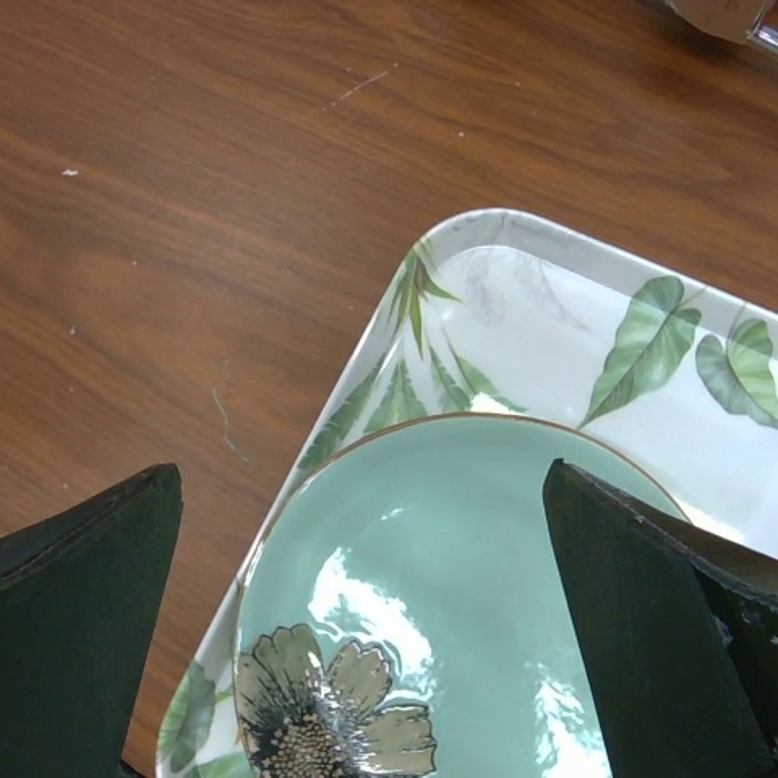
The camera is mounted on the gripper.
Mirror this picture across its horizontal midline: is the floral tray at pixel x=509, y=315 now right or left of centre? Format: JSON
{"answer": "right"}
If a hook dragged the floral tray at pixel x=509, y=315 horizontally until it reached the nearer side edge of the picture, would it move right or left? Format: JSON
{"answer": "right"}
